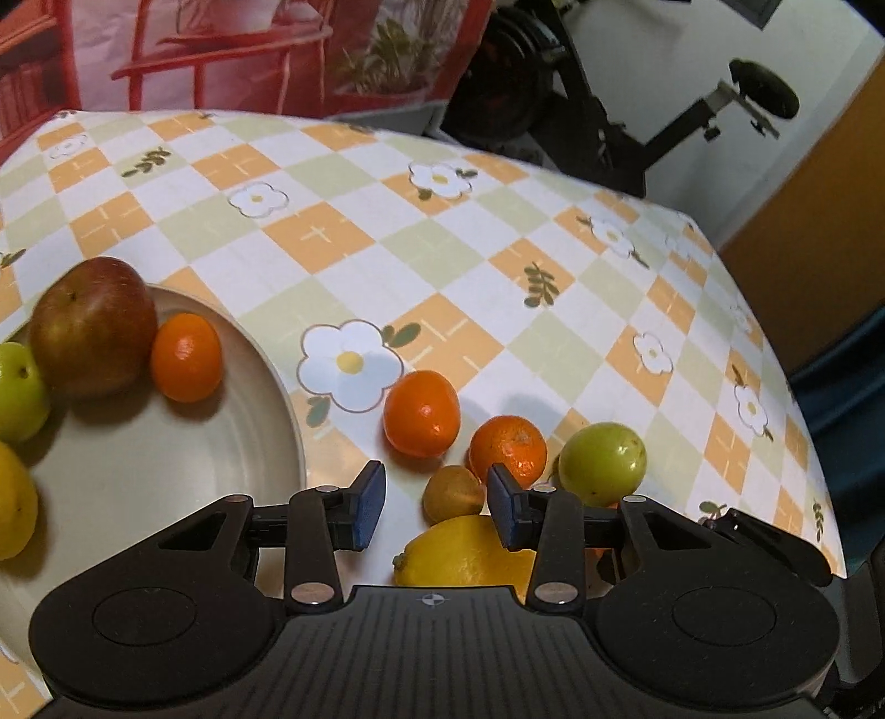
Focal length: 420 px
Edge to edge, the mandarin near (422, 408) spans 0.035 meters.
Along the camera's viewing axis, the beige plate is 0.149 meters out.
The estimated distance from the beige plate near (124, 465) to the mandarin near (422, 408) is 0.144 meters.
A string stretched from the red apple near (93, 323) to the lemon near (459, 552) would measure 0.167 meters.
